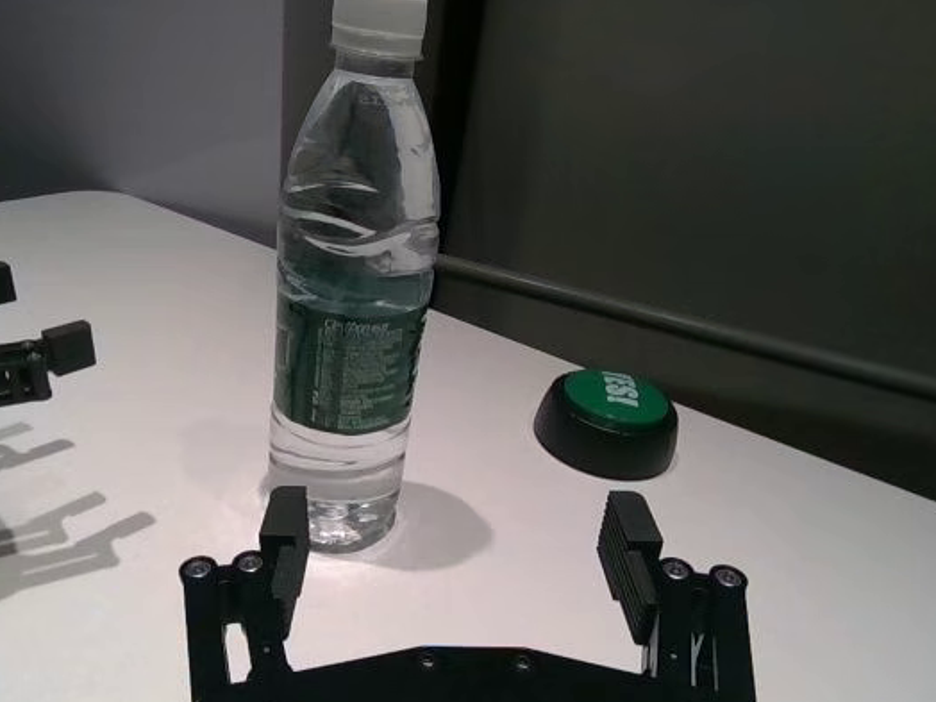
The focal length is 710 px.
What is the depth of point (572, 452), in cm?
39.5
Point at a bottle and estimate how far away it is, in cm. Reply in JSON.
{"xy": [359, 186], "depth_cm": 23.6}
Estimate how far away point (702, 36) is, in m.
0.721
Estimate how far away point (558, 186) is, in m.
0.855
